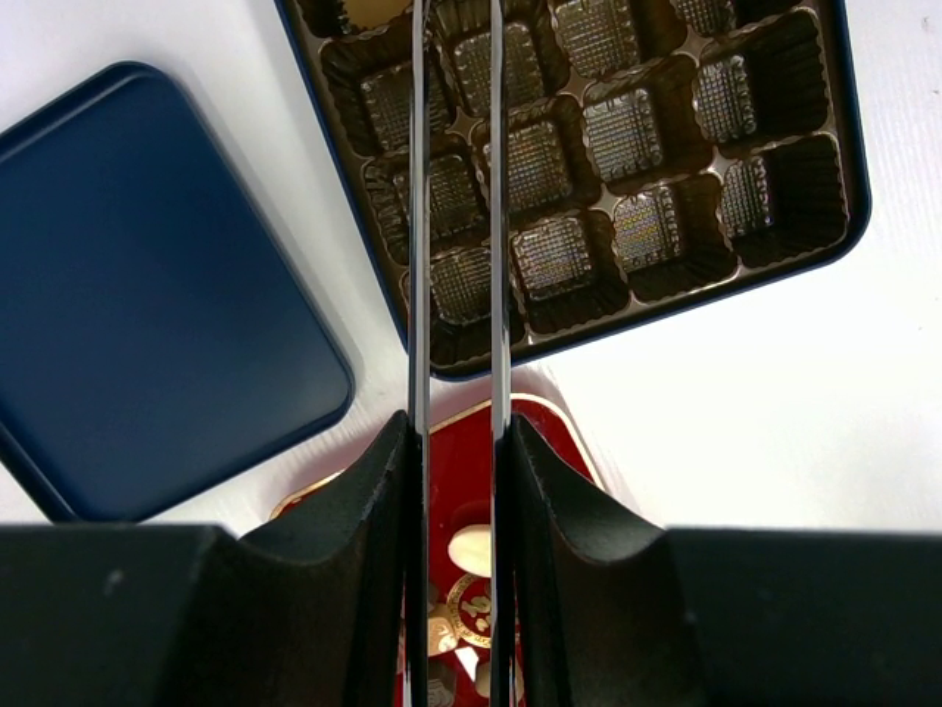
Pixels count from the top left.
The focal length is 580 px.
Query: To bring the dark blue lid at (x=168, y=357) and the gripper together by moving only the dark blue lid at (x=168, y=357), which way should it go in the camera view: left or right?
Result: right
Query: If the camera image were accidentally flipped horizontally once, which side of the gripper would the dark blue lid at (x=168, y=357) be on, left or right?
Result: right
